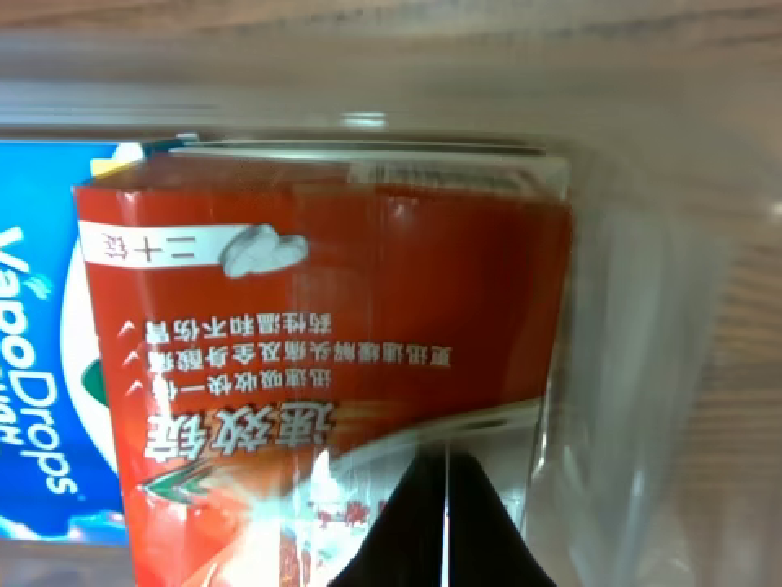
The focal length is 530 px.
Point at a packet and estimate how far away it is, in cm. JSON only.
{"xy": [328, 294], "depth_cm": 8.1}
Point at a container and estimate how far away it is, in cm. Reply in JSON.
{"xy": [737, 286], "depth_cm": 14.8}
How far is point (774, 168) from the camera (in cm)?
13.8
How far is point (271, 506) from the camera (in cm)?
9.0
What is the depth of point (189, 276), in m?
0.076
